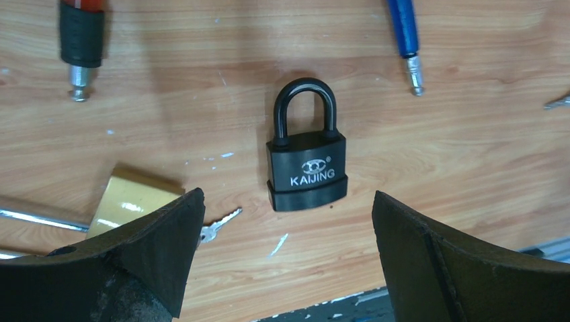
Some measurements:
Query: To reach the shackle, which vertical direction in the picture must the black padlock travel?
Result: up
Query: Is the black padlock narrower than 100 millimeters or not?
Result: yes
